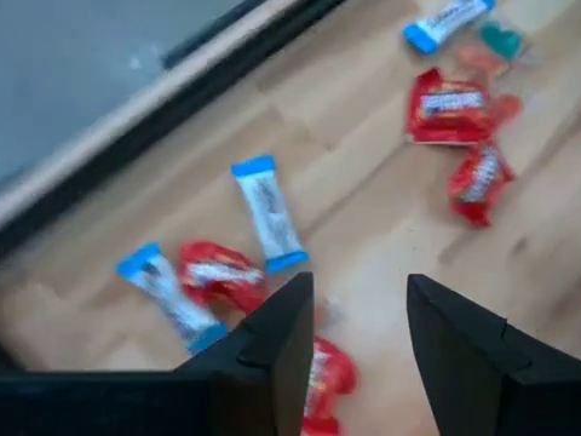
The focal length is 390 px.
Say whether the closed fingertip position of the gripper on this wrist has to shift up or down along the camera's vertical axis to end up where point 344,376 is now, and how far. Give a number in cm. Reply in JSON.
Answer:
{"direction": "down", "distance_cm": 10.1}

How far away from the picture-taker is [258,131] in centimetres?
34.0

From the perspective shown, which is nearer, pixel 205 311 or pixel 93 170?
pixel 205 311

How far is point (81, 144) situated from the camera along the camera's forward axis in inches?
12.68

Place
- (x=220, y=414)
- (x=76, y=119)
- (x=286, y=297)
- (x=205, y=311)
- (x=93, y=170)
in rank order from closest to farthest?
(x=220, y=414), (x=286, y=297), (x=205, y=311), (x=93, y=170), (x=76, y=119)

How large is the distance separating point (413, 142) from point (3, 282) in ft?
1.148

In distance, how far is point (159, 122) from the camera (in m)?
0.325

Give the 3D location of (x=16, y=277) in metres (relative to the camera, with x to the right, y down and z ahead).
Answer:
(-0.208, 0.046, 0.316)

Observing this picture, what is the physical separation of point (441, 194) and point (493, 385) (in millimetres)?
305

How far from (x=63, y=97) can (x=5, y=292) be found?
0.178m

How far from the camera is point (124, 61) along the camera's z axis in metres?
0.381

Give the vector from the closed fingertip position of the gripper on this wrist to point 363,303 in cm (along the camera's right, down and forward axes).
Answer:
(4.2, 5.2, 22.0)

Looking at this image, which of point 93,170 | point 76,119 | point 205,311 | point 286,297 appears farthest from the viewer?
point 76,119

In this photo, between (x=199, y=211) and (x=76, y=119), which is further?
(x=76, y=119)

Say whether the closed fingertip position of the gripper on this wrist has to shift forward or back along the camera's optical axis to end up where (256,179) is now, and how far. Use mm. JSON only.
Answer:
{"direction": "forward", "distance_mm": 214}

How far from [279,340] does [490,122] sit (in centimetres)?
34.4

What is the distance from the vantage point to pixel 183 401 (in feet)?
0.119

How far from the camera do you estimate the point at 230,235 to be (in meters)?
0.329

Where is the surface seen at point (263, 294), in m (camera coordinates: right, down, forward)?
(-0.020, 0.059, 0.305)

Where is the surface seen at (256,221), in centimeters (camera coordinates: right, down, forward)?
(-2.6, 0.2, 31.5)

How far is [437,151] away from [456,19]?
0.123 meters

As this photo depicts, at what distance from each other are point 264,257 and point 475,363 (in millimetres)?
268

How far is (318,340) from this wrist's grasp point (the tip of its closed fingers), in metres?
0.221

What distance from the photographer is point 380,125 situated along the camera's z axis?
0.347 meters

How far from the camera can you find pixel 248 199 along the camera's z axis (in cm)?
31.7

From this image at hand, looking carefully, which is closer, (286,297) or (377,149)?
(286,297)

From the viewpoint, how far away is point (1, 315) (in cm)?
31.3
